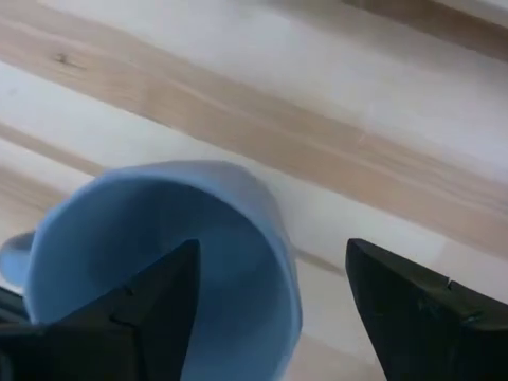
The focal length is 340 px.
<question>Should the end effector go left or right so it's aligned with the blue-grey mug?
A. right B. left</question>
<answer>B</answer>
<question>If I wanted my jaws lined up with the handle, how far would I slide sideways?
A. right 9.6 centimeters B. left 9.6 centimeters</question>
<answer>B</answer>
<question>How far should I advance the hand so its fingertips are level with the blue-grey mug?
A. 17.2 centimeters B. 4.0 centimeters C. 8.3 centimeters</question>
<answer>C</answer>
